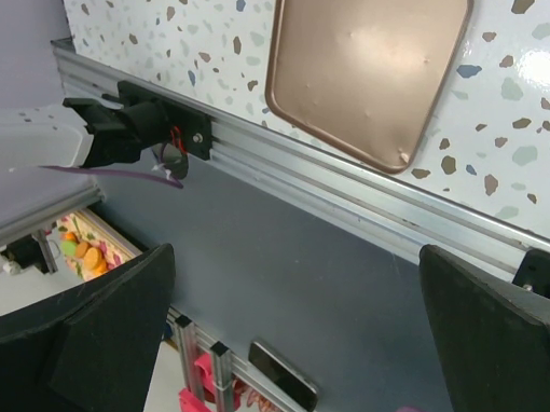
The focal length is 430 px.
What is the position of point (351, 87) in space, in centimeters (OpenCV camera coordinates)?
(7.6, -11.8, 41.8)

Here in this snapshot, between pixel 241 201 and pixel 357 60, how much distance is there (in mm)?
284

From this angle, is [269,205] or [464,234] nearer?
[464,234]

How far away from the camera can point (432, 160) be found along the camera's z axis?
0.397m

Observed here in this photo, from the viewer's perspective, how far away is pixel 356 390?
0.641m

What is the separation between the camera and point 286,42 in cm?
44.5

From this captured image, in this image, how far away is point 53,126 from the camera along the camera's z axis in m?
0.482

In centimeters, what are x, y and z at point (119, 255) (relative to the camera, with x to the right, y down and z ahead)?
(-31.9, 10.0, 88.8)

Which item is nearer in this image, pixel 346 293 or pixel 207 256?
pixel 346 293

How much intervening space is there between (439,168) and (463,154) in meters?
0.028

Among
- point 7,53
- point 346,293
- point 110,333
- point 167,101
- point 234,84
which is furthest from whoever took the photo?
point 7,53

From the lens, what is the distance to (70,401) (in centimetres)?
8.5

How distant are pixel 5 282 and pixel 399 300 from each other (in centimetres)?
162.6

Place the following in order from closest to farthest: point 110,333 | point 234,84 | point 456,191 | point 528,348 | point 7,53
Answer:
point 528,348 < point 110,333 < point 456,191 < point 234,84 < point 7,53

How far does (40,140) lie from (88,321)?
1.462ft

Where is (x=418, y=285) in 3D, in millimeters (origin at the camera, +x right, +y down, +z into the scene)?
(163, 90, 472)

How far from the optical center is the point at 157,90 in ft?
2.072

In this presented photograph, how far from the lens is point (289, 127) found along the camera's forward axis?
1.628 ft

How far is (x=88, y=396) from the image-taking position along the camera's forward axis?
0.092 m

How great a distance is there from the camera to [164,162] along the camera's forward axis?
0.687 meters

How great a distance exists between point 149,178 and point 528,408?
0.712 metres

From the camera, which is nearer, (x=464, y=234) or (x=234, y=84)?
(x=464, y=234)

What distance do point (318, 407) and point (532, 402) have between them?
73.7 cm
